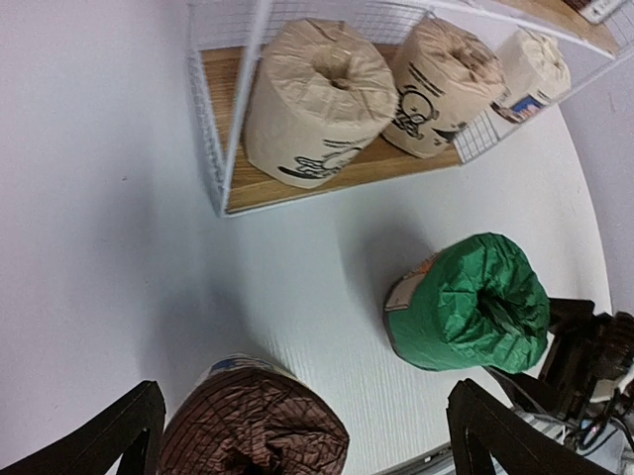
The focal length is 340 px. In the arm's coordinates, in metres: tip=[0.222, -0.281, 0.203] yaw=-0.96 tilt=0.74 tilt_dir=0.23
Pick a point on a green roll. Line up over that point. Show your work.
Green roll: pixel (474, 307)
Spot straight below the gripper: (232, 342)
Gap right in the picture: about 0.150 m
Gap up in the picture: about 0.028 m
Picture right, in the arm's axes = (cos(yaw), sin(yaw)) = (cos(-0.96), sin(-0.96)) = (0.574, -0.819)
Picture up, in the arm's axes = (-sin(yaw), cos(yaw)) = (0.819, 0.574)
Move = gap right * picture right + gap up * picture up = 0.150 * (0.574, -0.819) + 0.028 * (0.819, 0.574) = (0.109, -0.107) m
Goal = tip + move = (0.222, -0.281) + (0.109, -0.107) = (0.331, -0.388) m
Distance to move = sqrt(0.109^2 + (-0.107)^2) = 0.153 m
Lined up before the move (within 0.02 m)? 0.153 >= 0.02, so no
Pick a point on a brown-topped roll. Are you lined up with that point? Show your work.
Brown-topped roll: pixel (250, 420)
Spot straight below the gripper: (232, 342)
Gap right in the picture: about -0.003 m
Gap up in the picture: about -0.034 m
Picture right, in the arm's axes = (cos(yaw), sin(yaw)) = (cos(-0.96), sin(-0.96)) = (0.574, -0.819)
Picture up, in the arm's axes = (-sin(yaw), cos(yaw)) = (0.819, 0.574)
Move = gap right * picture right + gap up * picture up = -0.003 * (0.574, -0.819) + (-0.034) * (0.819, 0.574) = (-0.030, -0.017) m
Goal = tip + move = (0.222, -0.281) + (-0.030, -0.017) = (0.192, -0.298) m
Distance to move = sqrt((-0.030)^2 + (-0.017)^2) = 0.034 m
Lined up (within 0.02 m)? 0.034 >= 0.02, so no
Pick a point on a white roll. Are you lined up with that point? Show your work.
White roll: pixel (324, 91)
Spot straight below the gripper: (232, 342)
Gap right in the picture: about 0.035 m
Gap up in the picture: about 0.167 m
Picture right, in the arm's axes = (cos(yaw), sin(yaw)) = (cos(-0.96), sin(-0.96)) = (0.574, -0.819)
Picture up, in the arm's axes = (-sin(yaw), cos(yaw)) = (0.819, 0.574)
Move = gap right * picture right + gap up * picture up = 0.035 * (0.574, -0.819) + 0.167 * (0.819, 0.574) = (0.157, 0.067) m
Goal = tip + move = (0.222, -0.281) + (0.157, 0.067) = (0.379, -0.214) m
Distance to move = sqrt(0.157^2 + 0.067^2) = 0.171 m
Lined up (within 0.02 m)? 0.171 >= 0.02, so no
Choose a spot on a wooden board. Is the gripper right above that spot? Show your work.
Wooden board: pixel (381, 160)
Spot straight below the gripper: (232, 342)
Gap right in the picture: about 0.145 m
Gap up in the picture: about 0.185 m
Picture right, in the arm's axes = (cos(yaw), sin(yaw)) = (cos(-0.96), sin(-0.96)) = (0.574, -0.819)
Picture up, in the arm's axes = (-sin(yaw), cos(yaw)) = (0.819, 0.574)
Move = gap right * picture right + gap up * picture up = 0.145 * (0.574, -0.819) + 0.185 * (0.819, 0.574) = (0.235, -0.013) m
Goal = tip + move = (0.222, -0.281) + (0.235, -0.013) = (0.457, -0.294) m
Distance to move = sqrt(0.235^2 + (-0.013)^2) = 0.235 m
Lined up (within 0.02 m)? 0.235 >= 0.02, so no
